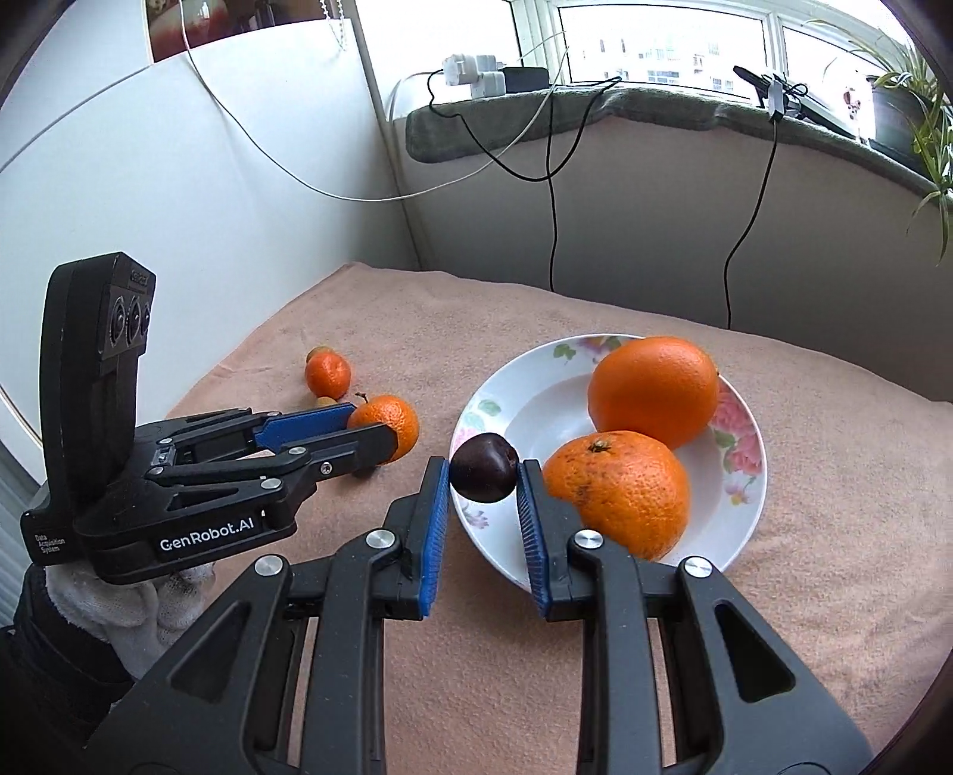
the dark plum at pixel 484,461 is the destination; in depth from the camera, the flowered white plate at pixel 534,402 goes closer
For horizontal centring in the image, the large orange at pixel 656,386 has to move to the left.
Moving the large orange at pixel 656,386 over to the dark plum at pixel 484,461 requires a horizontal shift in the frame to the left.
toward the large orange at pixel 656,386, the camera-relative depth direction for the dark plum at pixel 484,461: farther
